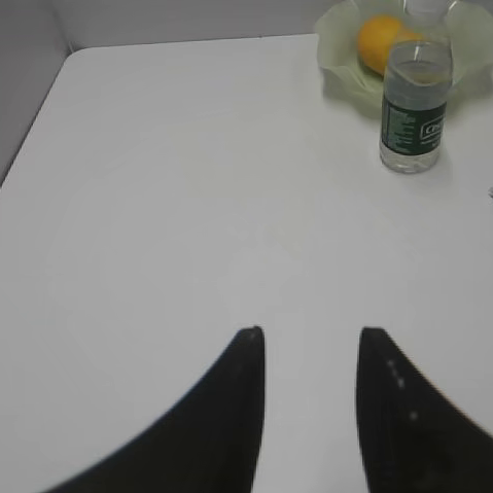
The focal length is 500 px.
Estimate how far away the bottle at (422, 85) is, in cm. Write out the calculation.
True span ≈ 5.7 cm
Opposite edges: (383, 83), (450, 88)
Span in the image = √((450 − 383)² + (88 − 83)²) = 67 px
Distance = focal length × true span / span in the image = 500 × 5.7 / 67 = 42.5 cm
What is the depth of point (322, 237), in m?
0.454
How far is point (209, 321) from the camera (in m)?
0.403
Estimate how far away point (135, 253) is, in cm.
45.3
